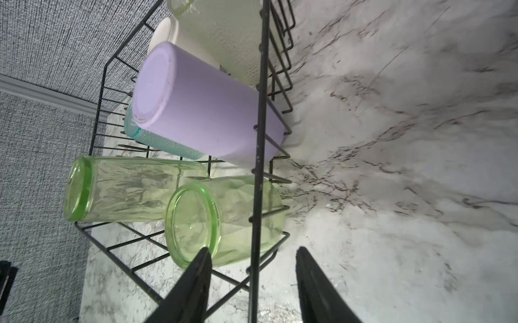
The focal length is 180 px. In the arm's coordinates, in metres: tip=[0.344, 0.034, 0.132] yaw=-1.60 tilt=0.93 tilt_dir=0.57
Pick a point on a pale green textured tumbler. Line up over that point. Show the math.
Pale green textured tumbler: at (211, 205)
Where the gripper would land: (253, 256)
Offset right in the image ≈ -0.041 m
Offset up in the image ≈ 0.025 m
Image right, in the arm's axes = (cos(yaw), sin(yaw)) = (cos(-1.60), sin(-1.60)) = (-0.029, -1.000)
Image up, in the arm's axes = (-sin(yaw), cos(yaw)) = (1.000, -0.029)
Move = offset right × image right + offset up × image up = -0.041 × (-0.029, -1.000) + 0.025 × (1.000, -0.029) = (0.026, 0.040) m
New position = tip + move = (0.344, 0.034) + (0.026, 0.040) = (0.370, 0.074) m
Distance to move = √(0.026² + 0.040²) = 0.048 m
Lined up before the move (within 0.02 m)? 0.048 ≥ 0.02, so no
